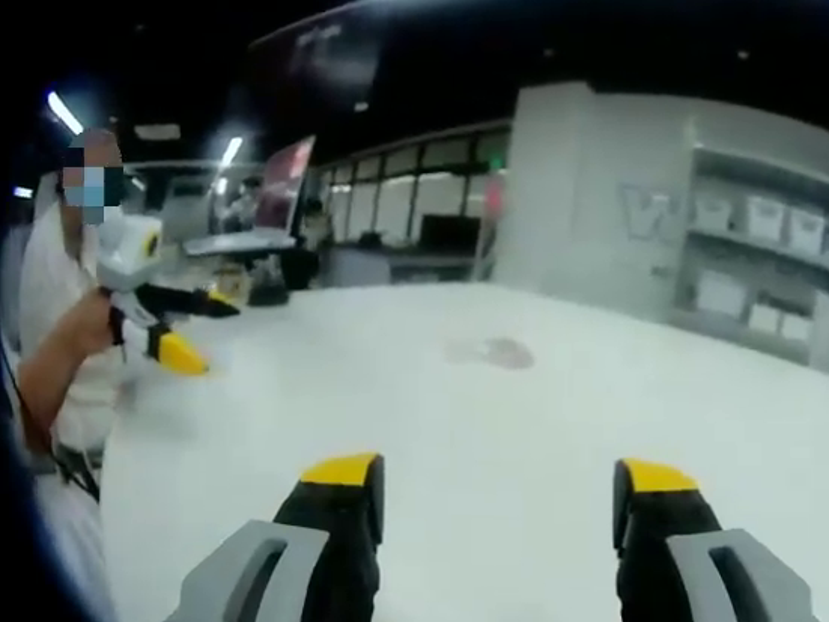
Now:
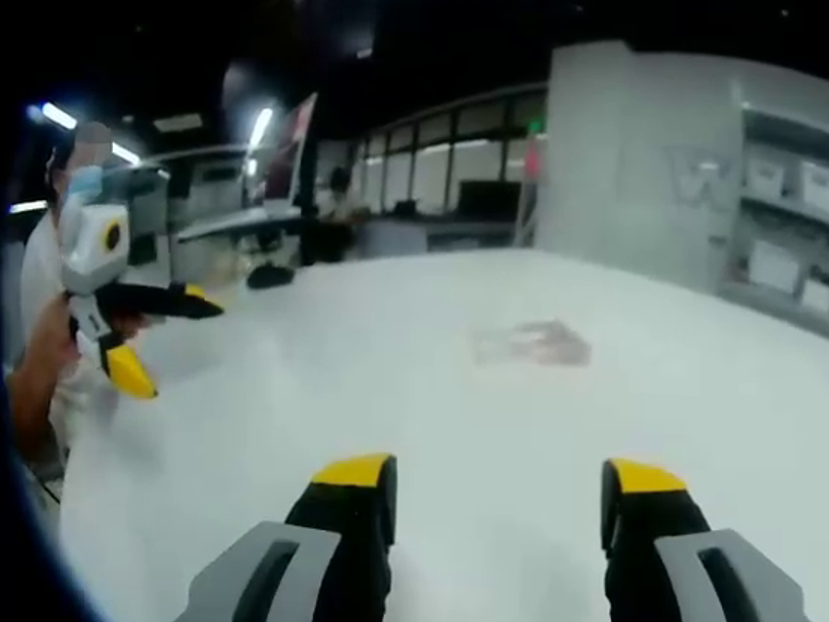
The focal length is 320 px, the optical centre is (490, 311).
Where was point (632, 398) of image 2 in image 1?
[567, 390]
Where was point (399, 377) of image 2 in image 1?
[396, 374]
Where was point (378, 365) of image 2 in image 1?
[378, 366]
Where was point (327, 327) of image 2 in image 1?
[330, 340]
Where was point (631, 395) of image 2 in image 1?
[566, 388]
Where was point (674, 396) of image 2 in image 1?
[601, 390]
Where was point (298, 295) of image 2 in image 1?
[293, 316]
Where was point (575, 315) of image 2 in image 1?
[526, 336]
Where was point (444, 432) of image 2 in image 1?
[434, 406]
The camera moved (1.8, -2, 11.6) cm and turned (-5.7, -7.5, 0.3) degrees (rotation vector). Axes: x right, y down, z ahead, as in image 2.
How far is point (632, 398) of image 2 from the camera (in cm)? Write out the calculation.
Same point in image 1: (567, 390)
Lens distortion: too large to triangulate
Depth ≈ 27.6 cm
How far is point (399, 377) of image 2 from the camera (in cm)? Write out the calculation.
Same point in image 1: (396, 374)
Lens distortion: small
Without the rotation = (396, 374) rotated by (5.7, 7.5, -0.3) degrees = (441, 340)
Parallax in x = 441 - 399 = 42 px
Pixels from centre = 441 - 490 = -49 px
Depth = (focal length × move right - pixels from centre × move ahead) / parallax = (320 × 1.8 - (-49) × 11.6) / 42 = (576 - (-568.4)) / 42 = 1144.4 / 42 = 27.2 cm
